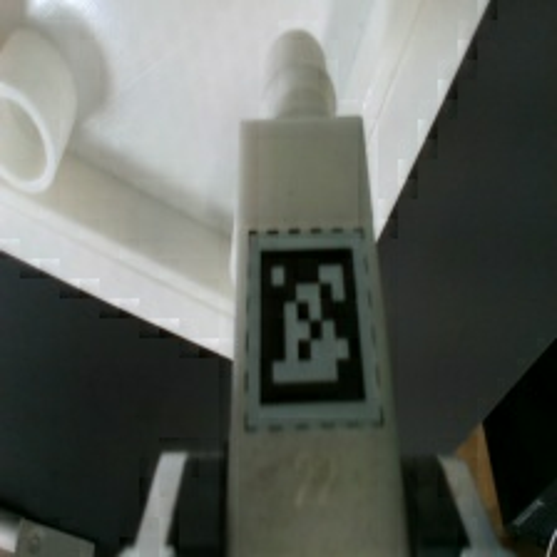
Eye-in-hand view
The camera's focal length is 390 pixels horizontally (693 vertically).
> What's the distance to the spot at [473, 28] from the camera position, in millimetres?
145 millimetres.
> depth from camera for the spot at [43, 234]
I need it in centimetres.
20.3 centimetres.
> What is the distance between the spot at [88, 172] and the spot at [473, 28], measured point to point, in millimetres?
185 millimetres.
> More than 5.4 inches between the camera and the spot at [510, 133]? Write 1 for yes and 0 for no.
1
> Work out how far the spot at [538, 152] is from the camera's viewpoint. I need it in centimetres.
19.8 centimetres.
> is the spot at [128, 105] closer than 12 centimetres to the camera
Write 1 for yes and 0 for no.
0
